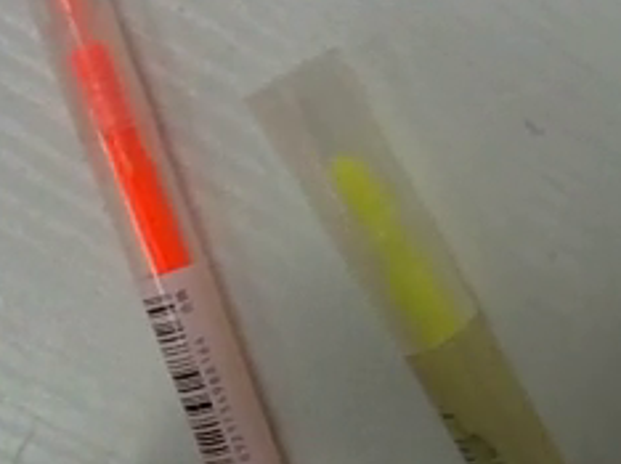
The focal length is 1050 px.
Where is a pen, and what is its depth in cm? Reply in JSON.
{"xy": [78, 22], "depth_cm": 13.2}
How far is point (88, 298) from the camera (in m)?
0.143
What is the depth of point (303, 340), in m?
0.144
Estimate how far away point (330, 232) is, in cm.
14.0
